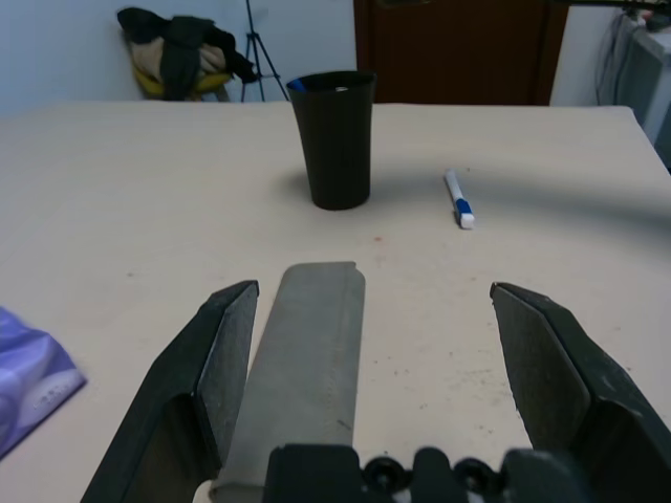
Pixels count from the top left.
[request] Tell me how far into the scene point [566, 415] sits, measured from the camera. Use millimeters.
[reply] Point [566, 415] sits about 79 millimeters away.
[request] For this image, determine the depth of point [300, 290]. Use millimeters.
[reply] Depth: 261 millimeters.
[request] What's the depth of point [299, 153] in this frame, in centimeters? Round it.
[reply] Estimated at 54 centimeters.
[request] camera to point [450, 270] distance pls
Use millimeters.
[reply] I'd estimate 306 millimeters.
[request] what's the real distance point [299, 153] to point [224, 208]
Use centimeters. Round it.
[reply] 15 centimeters or so.
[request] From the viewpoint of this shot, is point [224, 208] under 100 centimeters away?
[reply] Yes.
